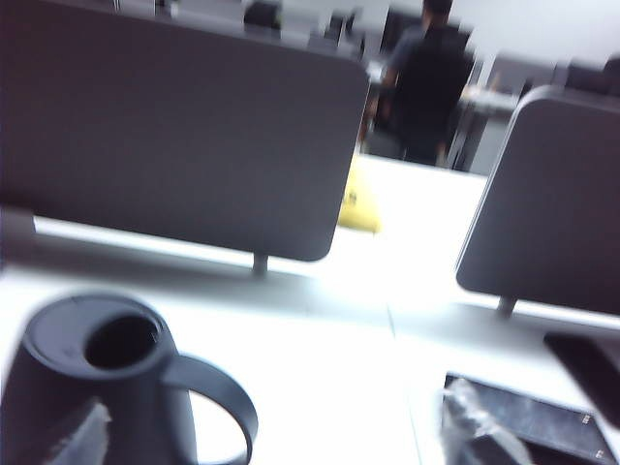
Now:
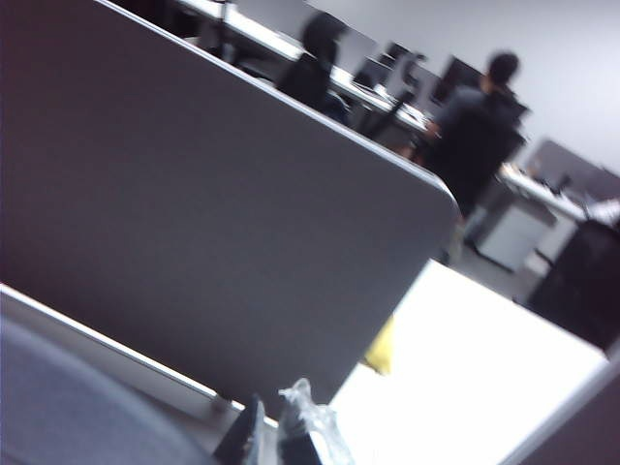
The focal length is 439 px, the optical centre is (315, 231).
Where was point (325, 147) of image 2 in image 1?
[266, 46]
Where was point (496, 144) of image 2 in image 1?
[450, 72]
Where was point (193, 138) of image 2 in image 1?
[180, 68]
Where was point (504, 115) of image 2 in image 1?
[450, 45]
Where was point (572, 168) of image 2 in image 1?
[531, 70]
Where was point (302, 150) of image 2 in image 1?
[252, 53]
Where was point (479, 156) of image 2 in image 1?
[438, 87]
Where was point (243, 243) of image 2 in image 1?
[235, 135]
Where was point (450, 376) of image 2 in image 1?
[433, 236]
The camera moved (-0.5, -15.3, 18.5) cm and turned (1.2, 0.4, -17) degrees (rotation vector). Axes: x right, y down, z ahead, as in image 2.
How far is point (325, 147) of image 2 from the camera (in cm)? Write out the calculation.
Match in image 1: (266, 46)
Lens distortion: small
With the camera's turn undone = (266, 46) rotated by (-1.2, -0.4, 17) degrees = (318, 50)
Disparity in y = 50 - 147 = -97 px
Pixels from centre = 50 - 231 = -181 px
Depth = (focal length * move down - pixels from centre * move ahead) / disparity = (439 * (-15.3) - (-181) * 18.5) / (-97) = (-6716.7 - (-3348.5)) / (-97) = -3368.2 / (-97) = 34.7 cm
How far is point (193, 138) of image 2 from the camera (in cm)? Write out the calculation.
Match in image 1: (180, 68)
Lens distortion: small
With the camera's turn undone = (180, 68) rotated by (-1.2, -0.4, 17) degrees = (230, 46)
Disparity in y = 46 - 138 = -92 px
Pixels from centre = 46 - 231 = -185 px
Depth = (focal length * move down - pixels from centre * move ahead) / disparity = (439 * (-15.3) - (-185) * 18.5) / (-92) = (-6716.7 - (-3422.5)) / (-92) = -3294.2 / (-92) = 35.8 cm
